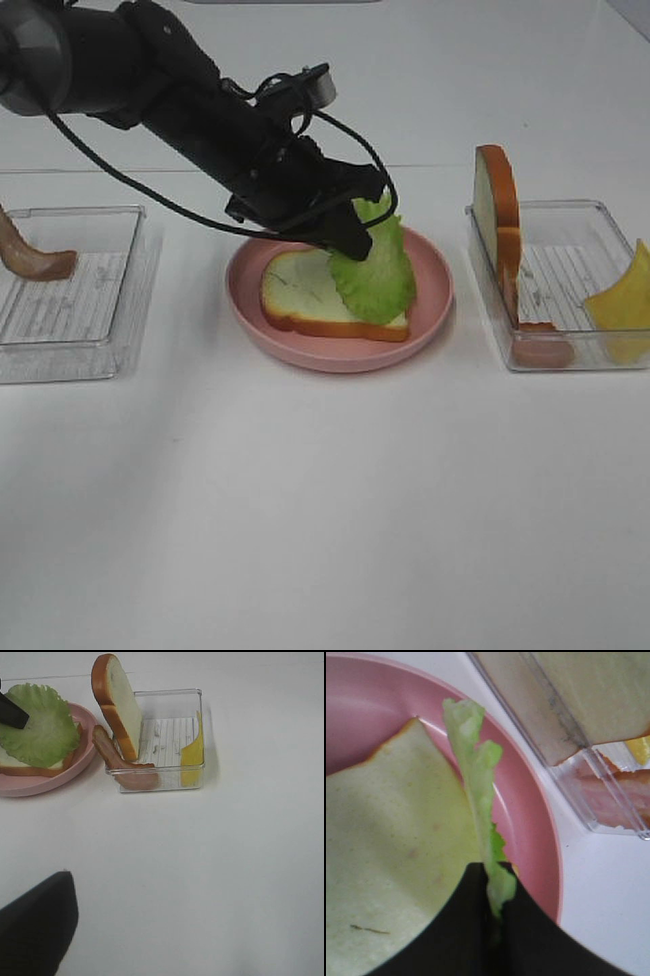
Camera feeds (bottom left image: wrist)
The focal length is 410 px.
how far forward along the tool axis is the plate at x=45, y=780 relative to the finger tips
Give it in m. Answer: 0.374 m
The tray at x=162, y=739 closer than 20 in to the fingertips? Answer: yes
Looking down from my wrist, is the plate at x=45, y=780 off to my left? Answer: yes
